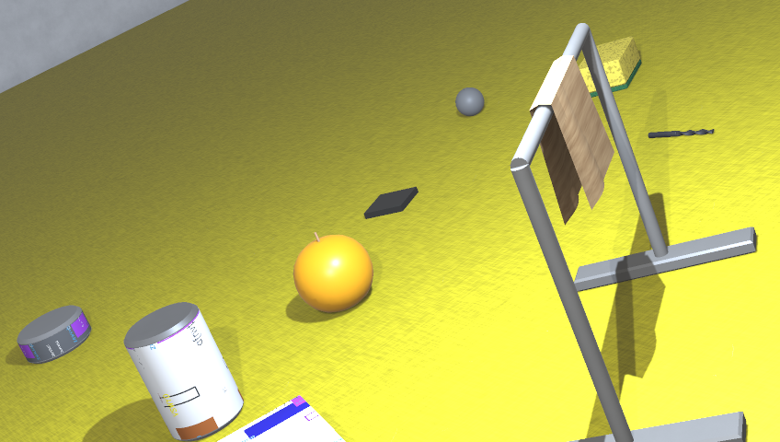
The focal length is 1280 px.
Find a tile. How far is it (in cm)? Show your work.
Location: (391, 203)
Endpoints: (368, 208), (413, 197)
Size in the image = √((413 - 368)² + (208 - 197)²) = 46 px
Physical size ≈ 5.9 cm
Distance = focal length × physical size / size in the image = 1280 × 5.9 / 46 = 164.2 cm
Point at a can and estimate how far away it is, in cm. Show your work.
Location: (184, 371)
Endpoints: (154, 311), (214, 433)
Size in the image = √((214 - 154)² + (433 - 311)²) = 136 px
Physical size ≈ 12.6 cm
Distance = focal length × physical size / size in the image = 1280 × 12.6 / 136 = 118.6 cm
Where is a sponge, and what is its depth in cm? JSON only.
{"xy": [615, 64], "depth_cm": 160.5}
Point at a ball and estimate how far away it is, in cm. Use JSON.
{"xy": [469, 101], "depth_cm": 174.7}
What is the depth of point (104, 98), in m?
3.135
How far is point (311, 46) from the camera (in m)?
2.705
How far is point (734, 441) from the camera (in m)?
0.834
